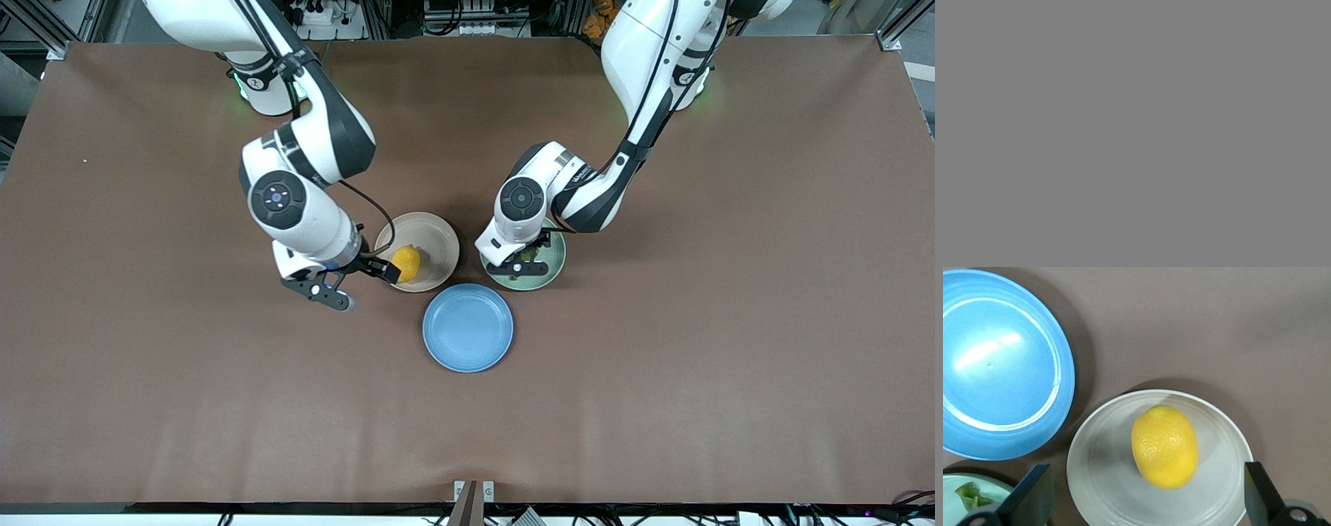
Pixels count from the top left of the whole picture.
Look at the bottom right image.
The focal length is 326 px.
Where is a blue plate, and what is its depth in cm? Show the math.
Location: (985, 364)
Endpoints: (988, 272), (988, 460)
Size in pixels = 460 - 272 = 188 px
Actual size ≈ 19.9 cm
Depth = focal length × actual size / size in pixels = 326 × 19.9 / 188 = 34.5 cm
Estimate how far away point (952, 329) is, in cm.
33.6
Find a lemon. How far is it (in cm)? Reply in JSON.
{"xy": [1165, 446], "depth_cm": 30.5}
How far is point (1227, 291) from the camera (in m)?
0.320
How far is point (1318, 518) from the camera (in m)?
0.104
